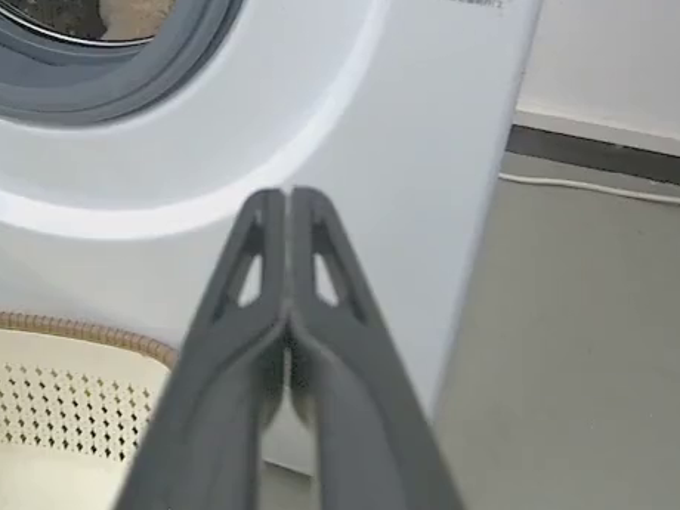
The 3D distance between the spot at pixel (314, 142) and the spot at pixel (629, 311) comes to 21.2 inches.
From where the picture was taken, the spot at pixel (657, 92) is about 34.1 inches away.
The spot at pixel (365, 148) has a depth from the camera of 14.3 inches.
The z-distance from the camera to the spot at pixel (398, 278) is 16.6 inches.
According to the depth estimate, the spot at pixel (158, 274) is 19.0 inches from the camera.
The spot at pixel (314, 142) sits 14.7 inches from the camera.
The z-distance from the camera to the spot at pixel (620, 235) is 34.6 inches.
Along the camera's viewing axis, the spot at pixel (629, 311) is 31.4 inches out.
